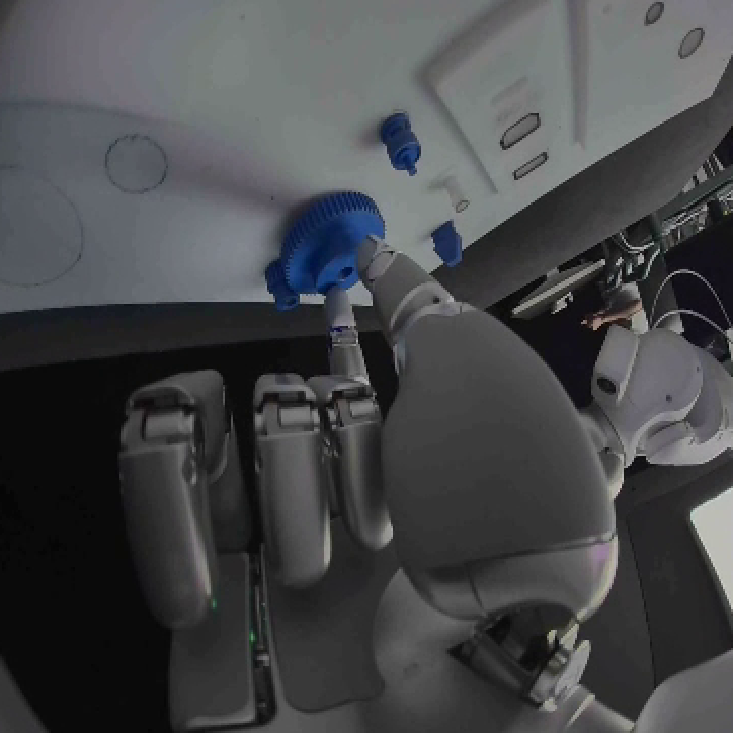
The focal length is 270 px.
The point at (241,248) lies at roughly 5.3 in from the camera.
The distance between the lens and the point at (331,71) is 2.7 in.
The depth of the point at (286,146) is 3.6 in.
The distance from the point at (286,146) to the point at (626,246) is 54.5 in.
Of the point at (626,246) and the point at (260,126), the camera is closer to the point at (260,126).
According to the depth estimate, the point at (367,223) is 5.4 in from the camera.
